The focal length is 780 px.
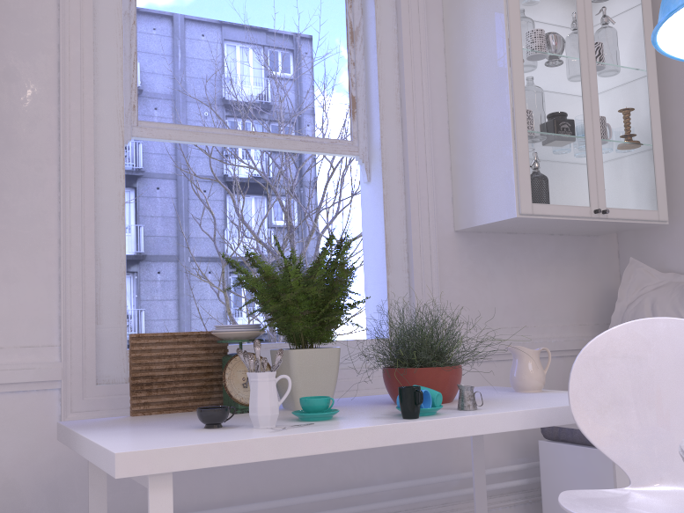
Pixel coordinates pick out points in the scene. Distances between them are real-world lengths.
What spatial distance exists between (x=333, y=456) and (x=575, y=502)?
50.6 inches

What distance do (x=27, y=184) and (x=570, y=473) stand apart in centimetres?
216

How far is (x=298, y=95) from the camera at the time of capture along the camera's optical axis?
10.2ft

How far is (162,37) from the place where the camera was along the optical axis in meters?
2.87

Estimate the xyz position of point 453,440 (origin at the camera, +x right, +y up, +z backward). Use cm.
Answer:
(45, -73, -312)

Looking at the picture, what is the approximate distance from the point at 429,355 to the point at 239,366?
1.84 ft

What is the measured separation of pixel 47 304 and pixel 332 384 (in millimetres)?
944

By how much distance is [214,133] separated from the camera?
2.91m

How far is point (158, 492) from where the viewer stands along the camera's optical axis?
62.5 inches

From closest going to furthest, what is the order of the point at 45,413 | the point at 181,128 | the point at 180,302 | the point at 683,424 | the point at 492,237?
the point at 683,424, the point at 45,413, the point at 181,128, the point at 492,237, the point at 180,302

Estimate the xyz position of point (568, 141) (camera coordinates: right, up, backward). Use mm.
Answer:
(880, 448, -3041)

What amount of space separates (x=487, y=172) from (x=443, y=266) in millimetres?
423

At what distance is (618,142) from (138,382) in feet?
6.93

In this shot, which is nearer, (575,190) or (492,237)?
(575,190)

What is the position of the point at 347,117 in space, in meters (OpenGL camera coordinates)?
(0.02, 0.57, -3.21)

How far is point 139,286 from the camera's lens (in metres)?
5.92

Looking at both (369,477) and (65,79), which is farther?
(369,477)

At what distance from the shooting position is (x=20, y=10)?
98.4 inches

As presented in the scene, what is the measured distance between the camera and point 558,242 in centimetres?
349

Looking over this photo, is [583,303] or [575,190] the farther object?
[583,303]

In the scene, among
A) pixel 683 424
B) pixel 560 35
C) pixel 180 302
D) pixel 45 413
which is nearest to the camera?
pixel 683 424

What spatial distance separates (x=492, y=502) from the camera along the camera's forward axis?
3.17m

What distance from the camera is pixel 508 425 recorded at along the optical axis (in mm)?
1981
